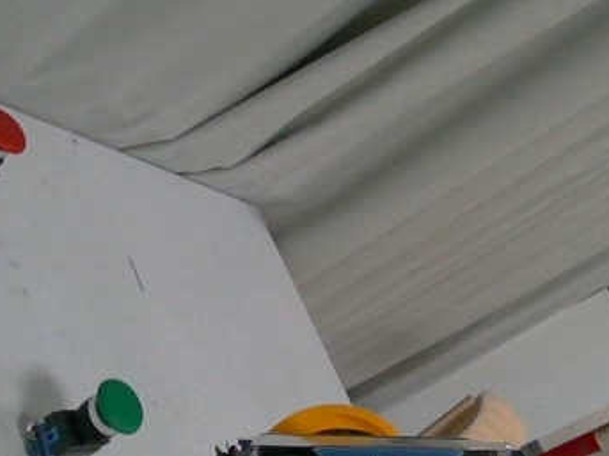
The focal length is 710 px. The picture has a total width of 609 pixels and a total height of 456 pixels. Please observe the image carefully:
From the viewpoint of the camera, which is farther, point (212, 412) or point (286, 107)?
point (286, 107)

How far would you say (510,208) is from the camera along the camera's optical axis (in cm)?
120.7

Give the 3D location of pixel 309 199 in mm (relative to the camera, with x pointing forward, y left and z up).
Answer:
(1067, -7, 40)

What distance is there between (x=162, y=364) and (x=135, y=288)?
0.080 m

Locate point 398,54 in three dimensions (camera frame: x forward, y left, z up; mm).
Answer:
(829, -106, 194)

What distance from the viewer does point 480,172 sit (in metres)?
1.052

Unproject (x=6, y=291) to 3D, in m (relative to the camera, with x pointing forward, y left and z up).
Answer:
(0.508, 0.217, -0.046)

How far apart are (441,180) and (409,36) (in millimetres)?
333

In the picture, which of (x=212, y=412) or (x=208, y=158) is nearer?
(x=212, y=412)

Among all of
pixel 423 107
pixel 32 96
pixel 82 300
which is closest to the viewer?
pixel 82 300

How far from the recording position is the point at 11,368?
1.542 ft

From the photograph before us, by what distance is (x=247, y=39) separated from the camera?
684 mm

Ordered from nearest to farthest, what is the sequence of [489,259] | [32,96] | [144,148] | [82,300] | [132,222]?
[82,300]
[32,96]
[132,222]
[144,148]
[489,259]

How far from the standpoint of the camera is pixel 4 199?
1.855 feet

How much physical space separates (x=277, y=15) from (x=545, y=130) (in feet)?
1.581

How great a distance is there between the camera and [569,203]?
129.3 cm

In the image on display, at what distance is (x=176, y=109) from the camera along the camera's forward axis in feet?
2.443

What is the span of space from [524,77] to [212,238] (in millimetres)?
472

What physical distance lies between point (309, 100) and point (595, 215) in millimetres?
828

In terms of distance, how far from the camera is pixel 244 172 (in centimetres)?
91.7

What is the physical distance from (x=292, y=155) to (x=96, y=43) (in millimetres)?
350

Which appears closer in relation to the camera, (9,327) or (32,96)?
(9,327)

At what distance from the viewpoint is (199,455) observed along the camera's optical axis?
23.81 inches
